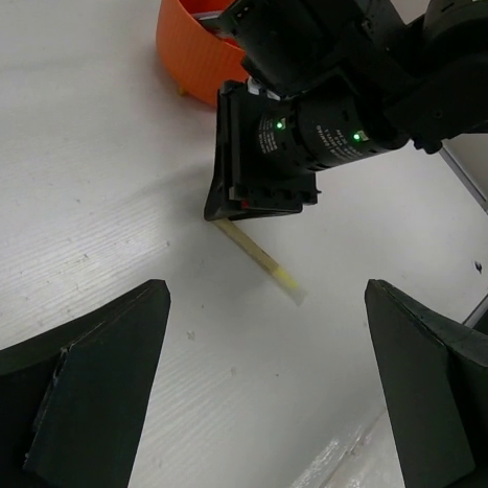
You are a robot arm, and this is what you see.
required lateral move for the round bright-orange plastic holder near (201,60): left
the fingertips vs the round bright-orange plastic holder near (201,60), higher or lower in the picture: lower
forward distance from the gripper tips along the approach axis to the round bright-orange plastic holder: 0.30 meters
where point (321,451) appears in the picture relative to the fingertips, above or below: below
